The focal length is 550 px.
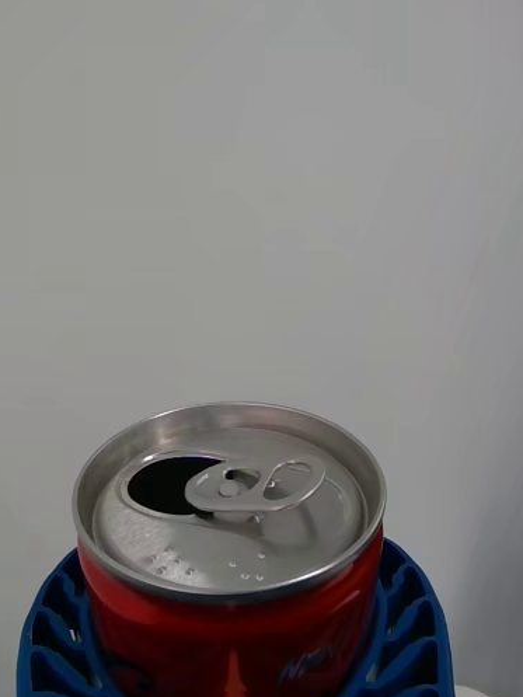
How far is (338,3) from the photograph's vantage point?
317 mm

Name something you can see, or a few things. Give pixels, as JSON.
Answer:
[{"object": "can", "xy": [233, 565]}]

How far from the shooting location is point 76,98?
215mm

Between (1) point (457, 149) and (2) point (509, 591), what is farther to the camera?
(2) point (509, 591)

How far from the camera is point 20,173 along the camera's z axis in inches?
8.17

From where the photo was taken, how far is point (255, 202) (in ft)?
0.944

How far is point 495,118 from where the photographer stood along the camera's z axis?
47.3 cm

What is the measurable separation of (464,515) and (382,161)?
371mm

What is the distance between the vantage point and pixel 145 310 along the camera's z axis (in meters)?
0.251

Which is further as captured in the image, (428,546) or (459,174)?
(428,546)

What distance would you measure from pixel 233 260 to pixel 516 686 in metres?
0.817

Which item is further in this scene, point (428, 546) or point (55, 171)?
point (428, 546)

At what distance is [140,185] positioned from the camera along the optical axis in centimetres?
23.9

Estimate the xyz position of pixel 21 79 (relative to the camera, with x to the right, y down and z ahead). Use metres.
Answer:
(-0.089, -0.100, 0.202)

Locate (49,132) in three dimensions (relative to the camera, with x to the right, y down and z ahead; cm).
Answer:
(-8.2, -8.4, 21.1)

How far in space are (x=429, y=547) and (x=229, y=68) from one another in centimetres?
43.5

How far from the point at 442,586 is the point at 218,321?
16.35 inches

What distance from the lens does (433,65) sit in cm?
39.5
